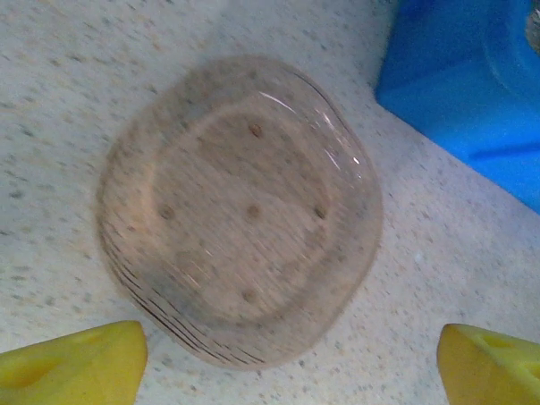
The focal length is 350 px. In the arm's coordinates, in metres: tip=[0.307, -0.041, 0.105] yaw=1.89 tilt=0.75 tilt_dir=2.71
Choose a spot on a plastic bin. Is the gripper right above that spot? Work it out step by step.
Plastic bin: pixel (463, 78)
Spot straight below the gripper: (191, 290)
Offset right in the image: about 0.117 m
Offset up in the image: about 0.108 m
Image right, in the arm's axes = (cos(yaw), sin(yaw)) = (cos(1.89), sin(1.89)) = (-0.314, 0.949)
Image up, in the arm's axes = (-sin(yaw), cos(yaw)) = (-0.949, -0.314)
Move = offset right * image right + offset up * image up = 0.117 * (-0.314, 0.949) + 0.108 * (-0.949, -0.314) = (-0.139, 0.077) m
Target = tip + move = (0.307, -0.041) + (-0.139, 0.077) = (0.168, 0.036) m
Distance to move = sqrt((-0.139)^2 + 0.077^2) = 0.159 m
Lined up (within 0.02 m)? 0.159 >= 0.02, so no
